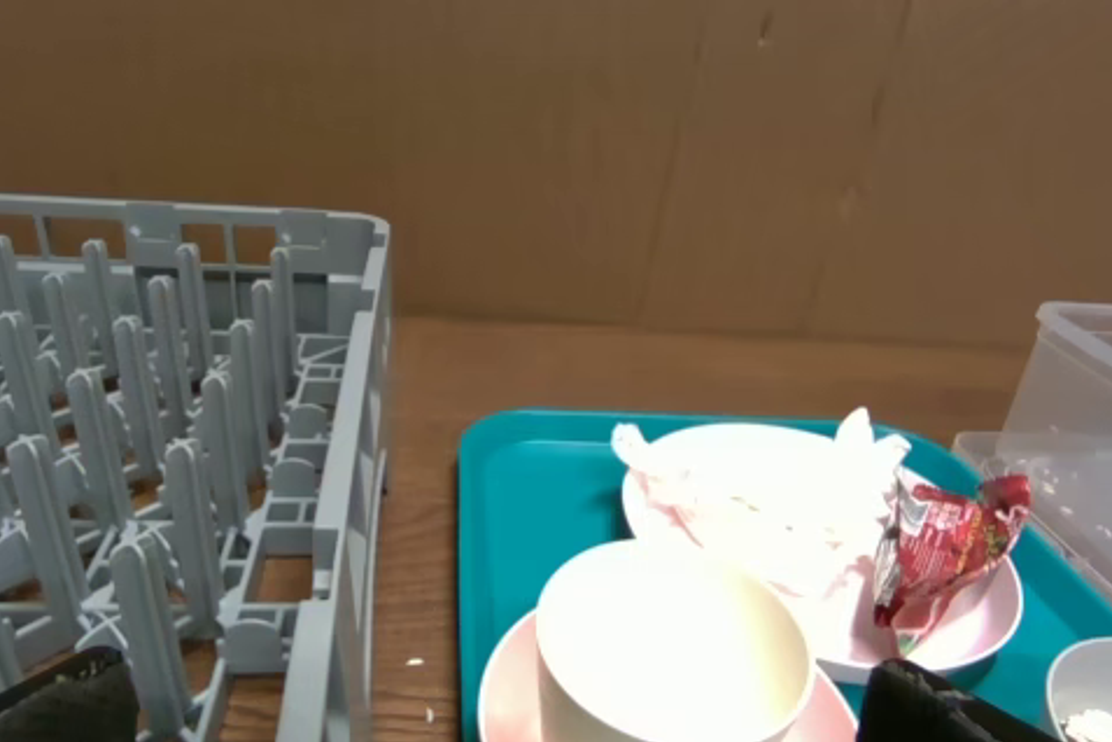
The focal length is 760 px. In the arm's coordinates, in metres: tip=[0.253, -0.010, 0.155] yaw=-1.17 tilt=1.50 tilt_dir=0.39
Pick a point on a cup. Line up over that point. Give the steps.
Cup: pixel (667, 666)
Spot straight below the gripper: below the image
Gap right in the image ≈ 0.057 m
Gap up in the image ≈ 0.087 m
Image right, in the arm's axes = (cos(yaw), sin(yaw)) = (cos(-1.17), sin(-1.17)) = (0.390, -0.921)
Image up, in the arm's axes = (-sin(yaw), cos(yaw)) = (0.921, 0.390)
Move = gap right × image right + gap up × image up = 0.057 × (0.390, -0.921) + 0.087 × (0.921, 0.390) = (0.102, -0.019) m
Target = tip + move = (0.253, -0.010) + (0.102, -0.019) = (0.355, -0.029) m
Distance to move = √(0.102² + (-0.019)²) = 0.104 m
Already lined up (within 0.02 m)? 0.104 ≥ 0.02, so no
